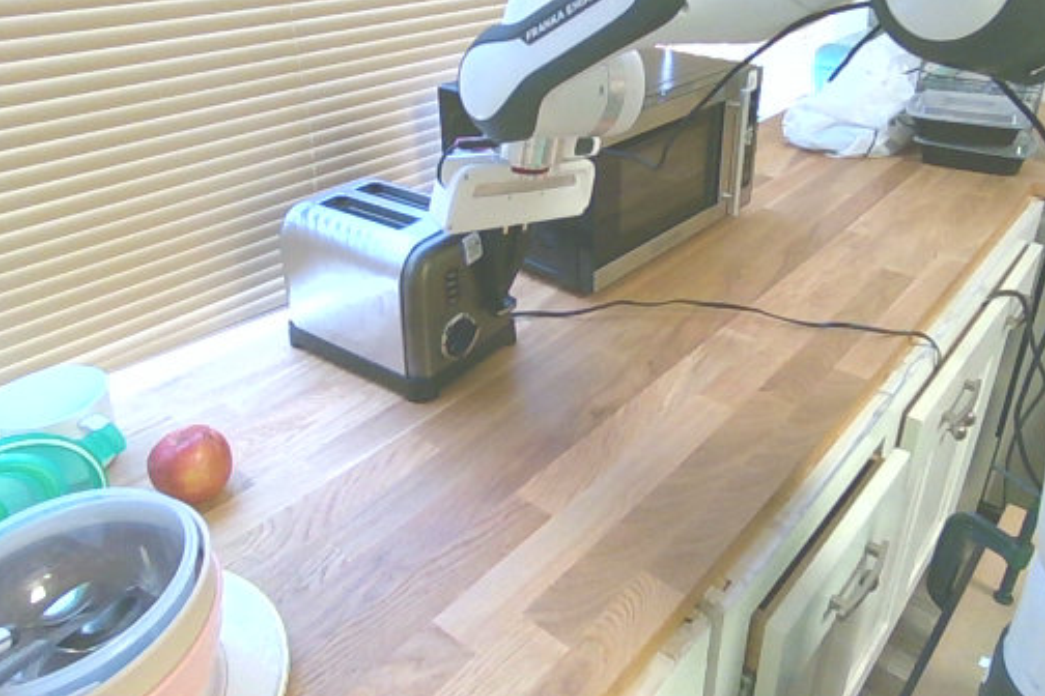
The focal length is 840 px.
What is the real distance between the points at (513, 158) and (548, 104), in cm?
15.3
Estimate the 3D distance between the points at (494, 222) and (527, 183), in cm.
5.6
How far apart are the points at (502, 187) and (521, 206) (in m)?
0.04
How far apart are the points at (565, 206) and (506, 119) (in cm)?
25.2
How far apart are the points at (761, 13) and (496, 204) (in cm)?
37.8
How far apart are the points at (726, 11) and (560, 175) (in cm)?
36.7
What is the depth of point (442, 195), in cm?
84.3
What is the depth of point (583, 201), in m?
0.96
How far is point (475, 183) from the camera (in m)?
0.85
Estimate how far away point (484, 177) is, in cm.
85.0
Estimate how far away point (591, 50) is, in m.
0.63
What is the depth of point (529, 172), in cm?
87.3
